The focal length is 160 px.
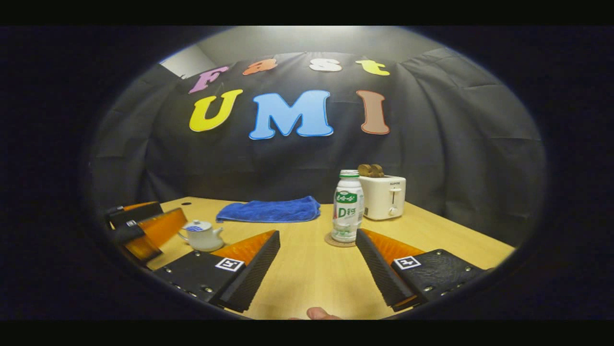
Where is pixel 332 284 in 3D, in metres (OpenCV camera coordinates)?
(0.042, 0.159, 0.186)

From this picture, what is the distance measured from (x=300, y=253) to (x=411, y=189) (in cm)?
67.9

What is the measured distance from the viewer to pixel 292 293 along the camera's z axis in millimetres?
168

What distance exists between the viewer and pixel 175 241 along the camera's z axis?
10.61 inches

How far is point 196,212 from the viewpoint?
0.523 meters

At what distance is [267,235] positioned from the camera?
134mm

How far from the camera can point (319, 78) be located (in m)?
0.615

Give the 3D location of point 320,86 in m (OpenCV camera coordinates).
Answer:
(0.082, -0.559, 0.622)

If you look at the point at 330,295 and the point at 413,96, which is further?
the point at 413,96

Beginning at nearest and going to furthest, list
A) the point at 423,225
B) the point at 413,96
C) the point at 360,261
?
the point at 360,261 < the point at 423,225 < the point at 413,96

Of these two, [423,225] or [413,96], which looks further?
[413,96]

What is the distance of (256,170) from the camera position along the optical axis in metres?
0.697

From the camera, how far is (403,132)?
628mm

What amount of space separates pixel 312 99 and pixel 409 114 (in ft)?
1.692

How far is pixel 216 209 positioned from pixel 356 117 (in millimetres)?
763

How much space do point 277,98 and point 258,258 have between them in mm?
764

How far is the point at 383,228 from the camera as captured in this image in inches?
14.51

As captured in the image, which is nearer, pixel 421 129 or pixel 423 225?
pixel 423 225

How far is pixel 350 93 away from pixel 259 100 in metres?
0.445

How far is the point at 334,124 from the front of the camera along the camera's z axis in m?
0.650

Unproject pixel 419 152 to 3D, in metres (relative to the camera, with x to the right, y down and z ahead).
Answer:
(0.587, -0.207, 0.627)

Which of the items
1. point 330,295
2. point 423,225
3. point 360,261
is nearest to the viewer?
point 330,295

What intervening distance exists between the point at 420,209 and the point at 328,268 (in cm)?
50.0
